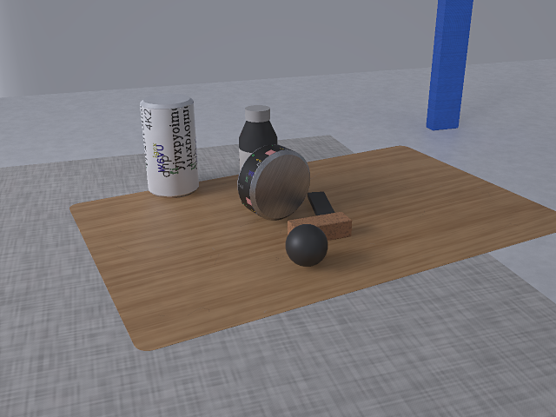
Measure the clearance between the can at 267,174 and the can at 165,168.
Approximately 3.8 inches
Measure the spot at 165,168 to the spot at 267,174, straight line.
Approximately 6.0 inches
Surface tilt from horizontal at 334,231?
Approximately 90°
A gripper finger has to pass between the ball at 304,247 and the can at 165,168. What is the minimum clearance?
Approximately 8.2 inches
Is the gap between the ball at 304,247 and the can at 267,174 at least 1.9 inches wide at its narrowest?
Yes
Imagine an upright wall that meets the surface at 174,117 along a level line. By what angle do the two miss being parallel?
Approximately 0°
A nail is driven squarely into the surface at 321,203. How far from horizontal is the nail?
Approximately 90°
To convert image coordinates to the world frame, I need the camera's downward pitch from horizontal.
Approximately 24°
